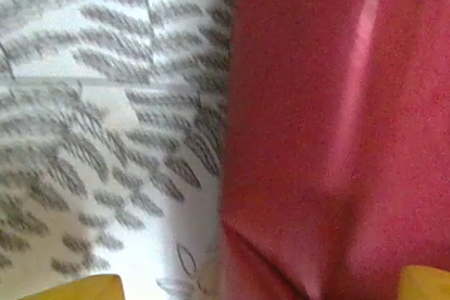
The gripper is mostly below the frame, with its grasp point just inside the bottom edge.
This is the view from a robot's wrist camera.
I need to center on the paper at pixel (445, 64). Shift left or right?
Right
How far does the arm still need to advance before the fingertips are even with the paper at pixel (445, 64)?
Around 0.064 m
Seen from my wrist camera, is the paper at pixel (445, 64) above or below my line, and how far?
0.023 m up
